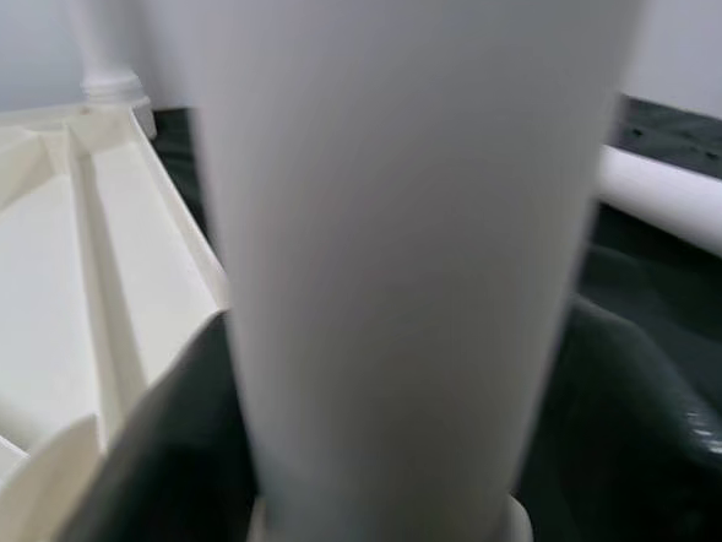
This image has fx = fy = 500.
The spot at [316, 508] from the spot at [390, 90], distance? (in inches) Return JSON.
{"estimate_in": 2.0}
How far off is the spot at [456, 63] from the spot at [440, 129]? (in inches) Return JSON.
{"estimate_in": 0.3}
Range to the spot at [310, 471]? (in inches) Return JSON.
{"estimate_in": 2.4}
